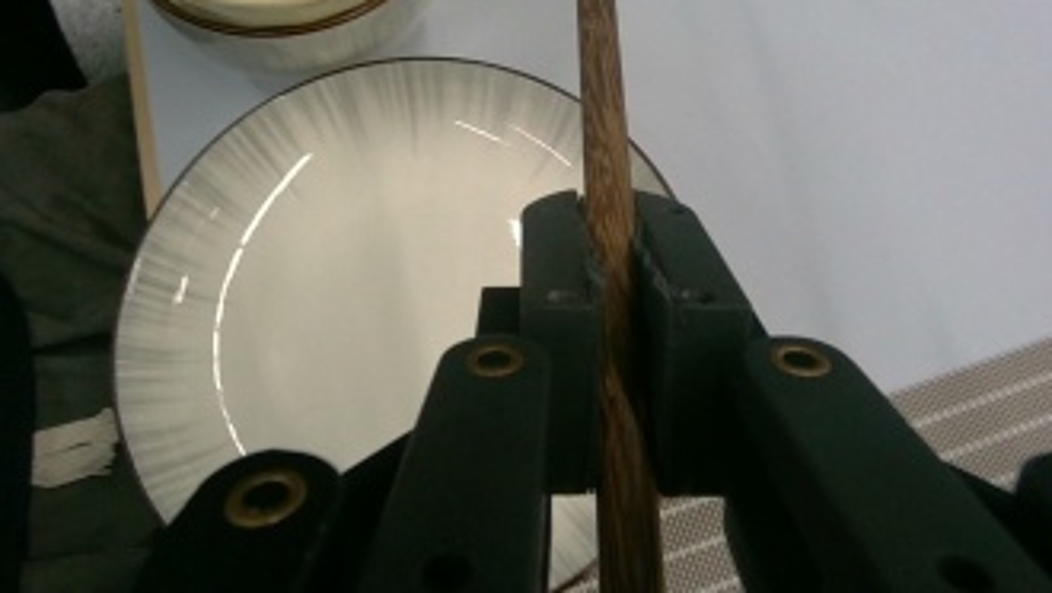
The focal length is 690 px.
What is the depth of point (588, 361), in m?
0.079
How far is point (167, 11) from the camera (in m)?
0.221
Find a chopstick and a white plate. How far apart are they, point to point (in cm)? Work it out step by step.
Chopstick: pixel (629, 492), depth ≈ 8.0 cm
White plate: pixel (333, 234), depth ≈ 25.0 cm
Difference in the image plane ≈ 8.8 cm
Depth difference = 25.0 − 8.0 = 17.0 cm
Straight-line distance = √(difference in the image plane² + depth difference²) = √(8.8² + 17.0²) = 19.1 cm
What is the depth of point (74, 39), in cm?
108.4
